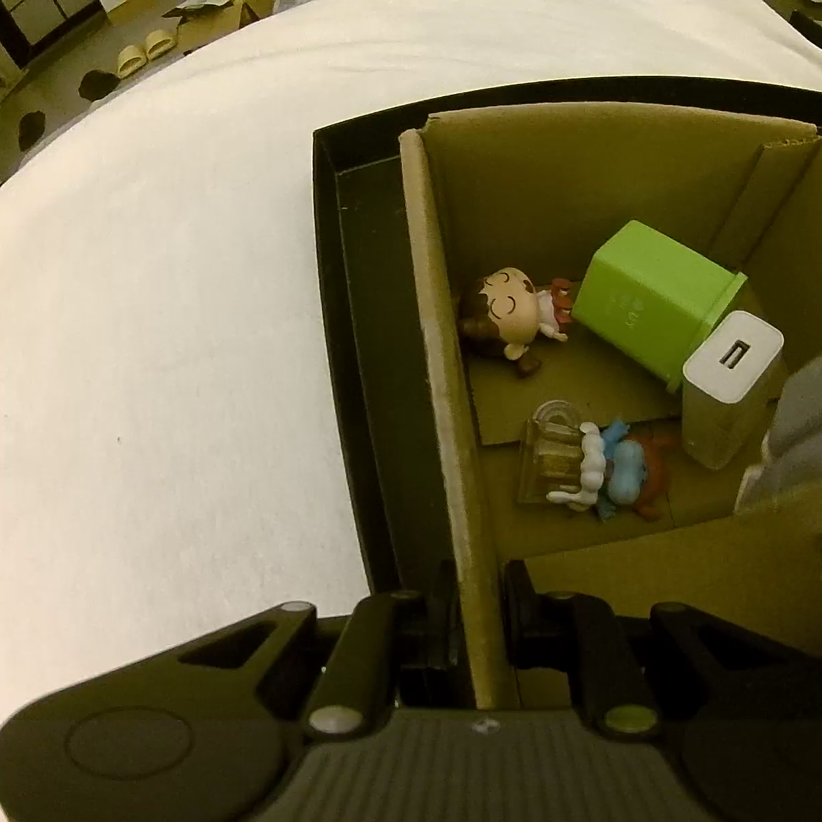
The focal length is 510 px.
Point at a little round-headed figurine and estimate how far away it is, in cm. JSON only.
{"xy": [504, 312], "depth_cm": 17.9}
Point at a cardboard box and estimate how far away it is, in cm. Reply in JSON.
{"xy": [530, 187], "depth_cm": 15.5}
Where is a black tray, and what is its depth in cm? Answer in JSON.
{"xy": [364, 260], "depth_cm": 22.9}
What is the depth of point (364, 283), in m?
0.225
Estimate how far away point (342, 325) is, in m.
0.204
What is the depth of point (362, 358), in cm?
21.2
